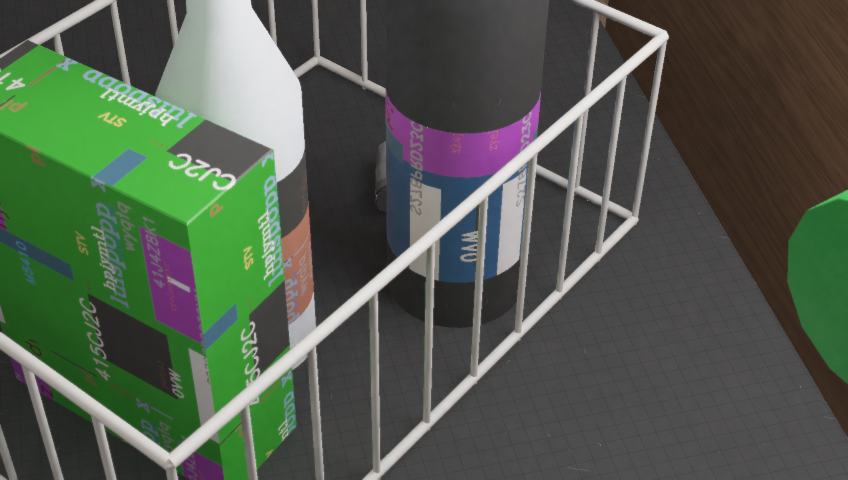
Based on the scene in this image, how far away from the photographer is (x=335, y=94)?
1.016 metres

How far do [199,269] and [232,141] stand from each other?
64 millimetres

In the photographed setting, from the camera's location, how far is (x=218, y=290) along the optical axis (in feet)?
2.139

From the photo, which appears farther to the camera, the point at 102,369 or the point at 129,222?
the point at 102,369

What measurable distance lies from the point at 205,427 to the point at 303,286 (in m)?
0.205

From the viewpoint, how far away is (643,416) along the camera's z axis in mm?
797

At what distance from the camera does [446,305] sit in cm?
83.4

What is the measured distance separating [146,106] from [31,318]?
16.0 cm

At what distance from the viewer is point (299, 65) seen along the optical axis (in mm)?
1042

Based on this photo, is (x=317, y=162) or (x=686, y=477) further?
(x=317, y=162)

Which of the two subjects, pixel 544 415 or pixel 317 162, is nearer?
pixel 544 415

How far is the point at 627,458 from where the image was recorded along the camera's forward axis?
2.543ft

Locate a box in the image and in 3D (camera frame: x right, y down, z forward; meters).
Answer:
(141, 258), at (-0.134, 0.009, 0.646)

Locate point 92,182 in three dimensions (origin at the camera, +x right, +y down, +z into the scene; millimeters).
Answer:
(-153, -27, 630)

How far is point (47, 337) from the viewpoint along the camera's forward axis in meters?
0.754

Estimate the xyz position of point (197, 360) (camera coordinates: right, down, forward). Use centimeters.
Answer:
(-11.2, 6.0, 67.4)

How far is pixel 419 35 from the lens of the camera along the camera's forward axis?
0.705 m
